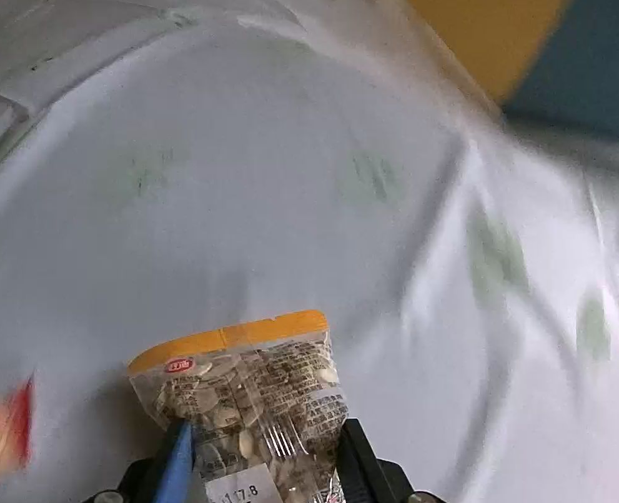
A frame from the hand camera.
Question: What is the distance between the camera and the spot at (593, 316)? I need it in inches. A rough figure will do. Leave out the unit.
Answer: 9

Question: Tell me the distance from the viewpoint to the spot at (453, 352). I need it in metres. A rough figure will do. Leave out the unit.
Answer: 0.19

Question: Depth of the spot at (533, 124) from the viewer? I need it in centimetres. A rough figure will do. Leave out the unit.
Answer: 64

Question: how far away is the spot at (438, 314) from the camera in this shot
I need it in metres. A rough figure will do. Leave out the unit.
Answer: 0.20

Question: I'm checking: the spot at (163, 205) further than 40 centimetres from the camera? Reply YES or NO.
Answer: NO

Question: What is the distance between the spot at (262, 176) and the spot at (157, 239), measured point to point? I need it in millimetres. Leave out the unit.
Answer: 69

